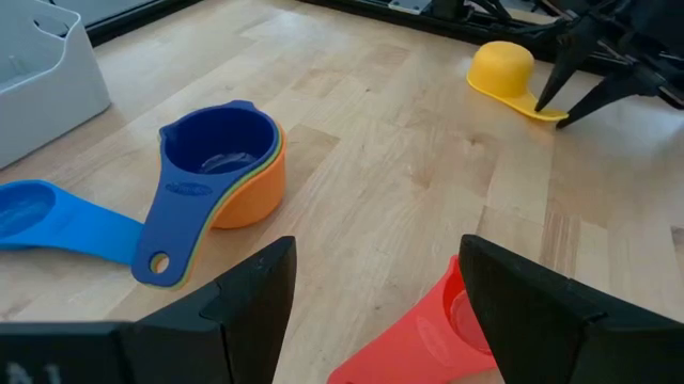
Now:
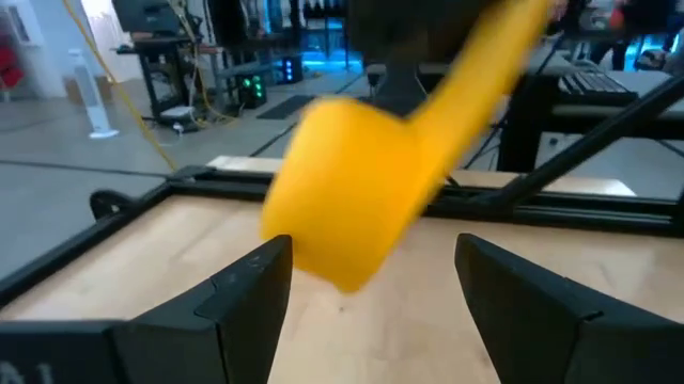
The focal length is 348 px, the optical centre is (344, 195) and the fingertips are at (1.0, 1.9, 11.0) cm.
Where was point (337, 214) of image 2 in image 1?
out of view
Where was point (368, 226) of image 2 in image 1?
out of view
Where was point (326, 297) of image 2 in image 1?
[356, 78]
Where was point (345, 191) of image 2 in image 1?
out of view
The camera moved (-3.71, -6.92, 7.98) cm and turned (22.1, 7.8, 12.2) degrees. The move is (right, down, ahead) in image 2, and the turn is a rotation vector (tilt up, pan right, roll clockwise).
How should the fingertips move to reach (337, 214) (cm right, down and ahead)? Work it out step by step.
In image 1: out of view, so can't triangulate
Depth ≈ 11.7 cm
Right of the camera = (x - centre x) × depth / focal length = (337 - 344) × 11.7 / 348 = -0.2 cm
Down from the camera = (y - centre y) × depth / focal length = (214 - 195) × 11.7 / 348 = 0.6 cm
Offset = (right, down, depth) - fingertips = (-0.2, 0.6, 11.7) - (1.0, 1.9, 11.0) = (-1.2, -1.3, 0.7) cm
Is that point where the fingertips would close? maybe
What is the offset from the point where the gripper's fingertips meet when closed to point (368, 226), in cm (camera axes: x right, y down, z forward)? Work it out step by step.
In image 1: out of view, so can't triangulate
Depth ≈ 11.7 cm
Right of the camera = (x - centre x) × depth / focal length = (368 - 344) × 11.7 / 348 = 0.8 cm
Down from the camera = (y - centre y) × depth / focal length = (226 - 195) × 11.7 / 348 = 1.0 cm
Offset = (right, down, depth) - fingertips = (0.8, 1.0, 11.7) - (1.0, 1.9, 11.0) = (-0.2, -0.9, 0.7) cm
Is that point where the fingertips would close? maybe
